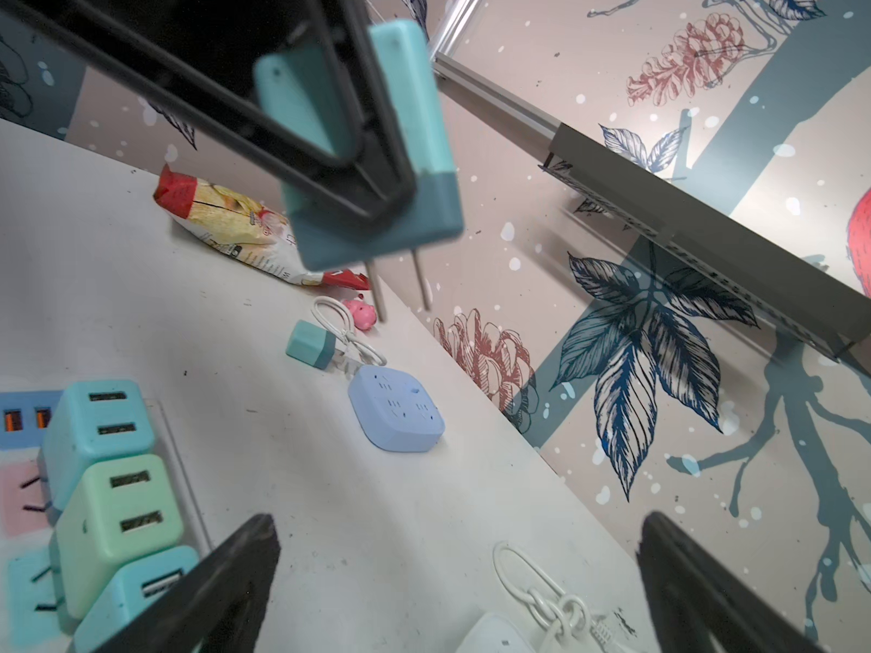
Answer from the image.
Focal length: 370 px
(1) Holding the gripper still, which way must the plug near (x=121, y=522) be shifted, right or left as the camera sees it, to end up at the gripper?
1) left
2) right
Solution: 2
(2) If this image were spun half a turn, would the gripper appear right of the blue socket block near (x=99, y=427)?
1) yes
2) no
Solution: 2
